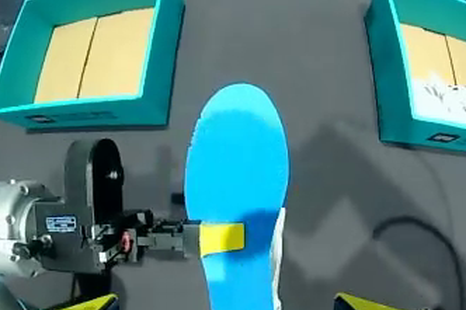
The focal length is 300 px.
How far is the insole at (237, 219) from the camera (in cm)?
25.4
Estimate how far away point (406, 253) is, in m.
0.49
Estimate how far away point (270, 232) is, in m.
0.25
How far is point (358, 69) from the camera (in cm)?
51.9
